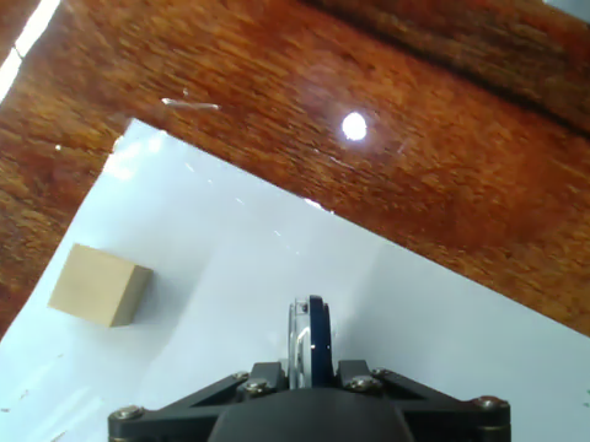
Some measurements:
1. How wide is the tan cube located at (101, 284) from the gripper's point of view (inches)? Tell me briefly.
Best guess: 1.4 inches.
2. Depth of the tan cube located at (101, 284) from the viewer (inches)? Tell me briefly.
The tan cube located at (101, 284) sits about 9.8 inches away.
